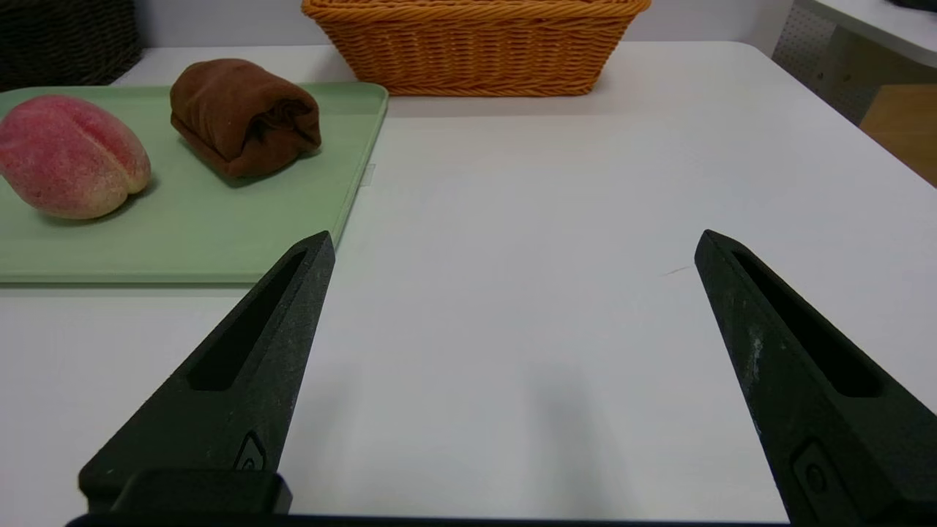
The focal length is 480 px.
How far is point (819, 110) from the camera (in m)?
0.41
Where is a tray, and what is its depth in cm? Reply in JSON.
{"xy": [220, 234], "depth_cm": 29.6}
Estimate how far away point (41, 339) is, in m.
0.24
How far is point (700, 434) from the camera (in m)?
0.19
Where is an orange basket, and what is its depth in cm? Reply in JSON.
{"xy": [476, 45], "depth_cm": 40.1}
